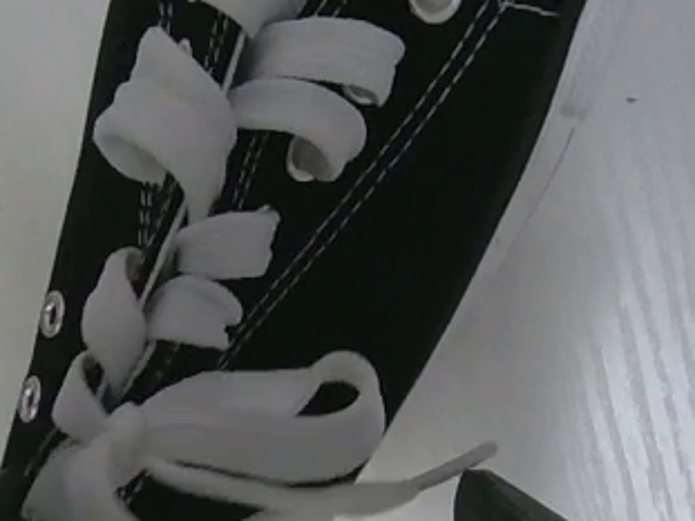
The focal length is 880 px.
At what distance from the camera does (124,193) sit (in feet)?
0.462

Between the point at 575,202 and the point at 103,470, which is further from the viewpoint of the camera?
the point at 575,202

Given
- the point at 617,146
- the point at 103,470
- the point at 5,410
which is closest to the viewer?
the point at 103,470

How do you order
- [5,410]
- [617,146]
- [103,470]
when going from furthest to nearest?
[5,410]
[617,146]
[103,470]

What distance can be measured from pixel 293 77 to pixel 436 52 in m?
0.024

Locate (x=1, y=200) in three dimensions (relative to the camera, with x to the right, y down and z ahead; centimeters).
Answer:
(-8.2, -1.4, 20.3)

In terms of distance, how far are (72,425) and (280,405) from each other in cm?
3.2

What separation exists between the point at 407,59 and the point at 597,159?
5.5cm

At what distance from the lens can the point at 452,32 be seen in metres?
0.149

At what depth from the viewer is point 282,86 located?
140 millimetres

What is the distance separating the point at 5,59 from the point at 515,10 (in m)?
0.117

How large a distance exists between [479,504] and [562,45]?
78 mm

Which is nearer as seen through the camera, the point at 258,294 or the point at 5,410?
the point at 258,294

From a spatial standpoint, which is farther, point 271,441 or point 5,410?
point 5,410

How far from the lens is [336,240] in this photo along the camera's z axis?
5.76 inches

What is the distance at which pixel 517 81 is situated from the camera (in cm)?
15.3

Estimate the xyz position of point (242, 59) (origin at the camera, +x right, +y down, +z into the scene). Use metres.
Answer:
(-0.017, -0.031, 0.141)

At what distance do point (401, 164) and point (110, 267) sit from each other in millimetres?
50

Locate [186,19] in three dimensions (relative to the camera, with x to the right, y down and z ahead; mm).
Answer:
(-26, -38, 141)

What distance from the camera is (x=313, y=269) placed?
146 mm

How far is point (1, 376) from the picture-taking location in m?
0.206

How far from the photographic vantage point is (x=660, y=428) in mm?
185

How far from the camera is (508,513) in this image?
0.392 feet
